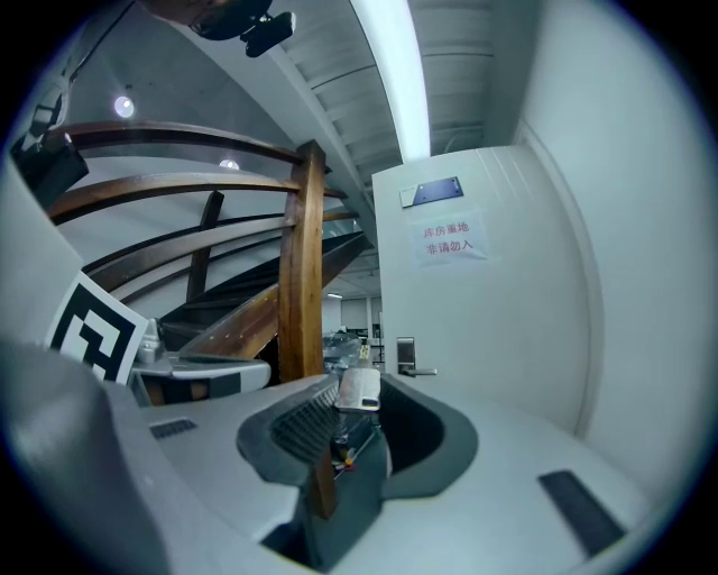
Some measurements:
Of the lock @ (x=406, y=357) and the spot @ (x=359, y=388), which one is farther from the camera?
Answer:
The lock, it's more distant.
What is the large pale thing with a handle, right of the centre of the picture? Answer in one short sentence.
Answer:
It is a white door.
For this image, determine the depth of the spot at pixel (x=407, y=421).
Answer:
Maybe 2.8 inches.
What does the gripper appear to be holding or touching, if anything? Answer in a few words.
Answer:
A small whitish, rounded rectangular object
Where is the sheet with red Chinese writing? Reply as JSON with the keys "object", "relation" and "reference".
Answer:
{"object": "sheet with red Chinese writing", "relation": "on", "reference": "white door"}
